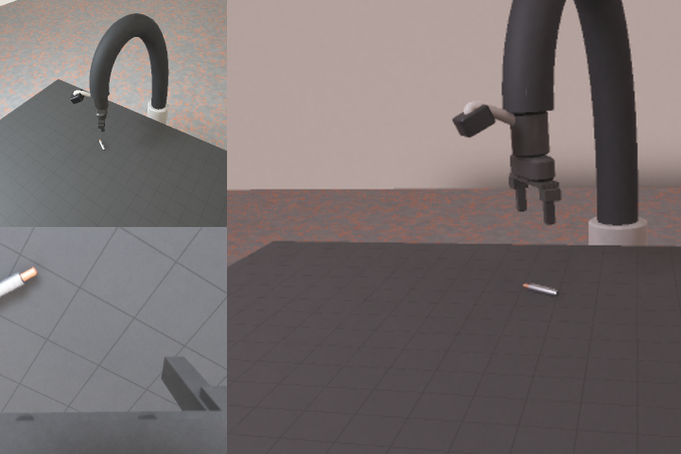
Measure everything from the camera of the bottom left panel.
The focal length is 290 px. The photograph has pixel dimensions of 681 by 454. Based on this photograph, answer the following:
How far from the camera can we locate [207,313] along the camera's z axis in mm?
230

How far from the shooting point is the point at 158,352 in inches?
9.37

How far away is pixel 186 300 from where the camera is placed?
0.730 ft

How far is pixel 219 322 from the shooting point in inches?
9.27

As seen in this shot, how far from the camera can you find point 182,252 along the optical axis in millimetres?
206
